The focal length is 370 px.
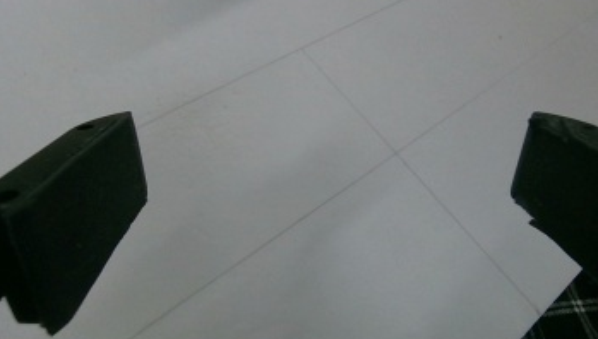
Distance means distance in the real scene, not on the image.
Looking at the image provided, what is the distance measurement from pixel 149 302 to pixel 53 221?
11.7 cm

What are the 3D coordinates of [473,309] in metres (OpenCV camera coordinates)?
(0.084, 0.067, 0.179)

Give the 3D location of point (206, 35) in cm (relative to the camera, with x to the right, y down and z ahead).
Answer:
(-5.9, -8.7, 23.6)

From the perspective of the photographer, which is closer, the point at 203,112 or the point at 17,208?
the point at 17,208

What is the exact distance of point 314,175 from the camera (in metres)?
0.201

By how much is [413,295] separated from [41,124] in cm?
21.0

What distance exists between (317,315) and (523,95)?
7.71 inches

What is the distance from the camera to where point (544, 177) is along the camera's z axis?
8.0 centimetres

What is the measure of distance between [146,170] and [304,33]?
13.4 centimetres

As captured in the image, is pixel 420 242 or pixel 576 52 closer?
pixel 420 242

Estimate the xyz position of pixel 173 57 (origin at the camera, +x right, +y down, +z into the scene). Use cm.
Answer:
(-7.6, -6.9, 22.5)

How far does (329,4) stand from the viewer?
0.856 feet

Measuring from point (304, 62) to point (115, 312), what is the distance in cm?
17.0

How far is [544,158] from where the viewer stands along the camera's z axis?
79mm

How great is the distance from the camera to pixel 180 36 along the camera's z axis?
0.765 feet

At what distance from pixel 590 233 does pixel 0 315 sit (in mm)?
206

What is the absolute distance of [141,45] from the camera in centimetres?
22.6

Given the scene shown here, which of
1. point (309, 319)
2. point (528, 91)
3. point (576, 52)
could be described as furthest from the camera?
point (576, 52)

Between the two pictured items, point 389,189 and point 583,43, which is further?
point 583,43

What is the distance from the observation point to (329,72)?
9.19 inches

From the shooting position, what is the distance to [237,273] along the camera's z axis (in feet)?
0.572

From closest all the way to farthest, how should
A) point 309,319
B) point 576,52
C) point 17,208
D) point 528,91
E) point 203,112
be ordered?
point 17,208 < point 309,319 < point 203,112 < point 528,91 < point 576,52

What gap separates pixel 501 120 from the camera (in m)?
0.231
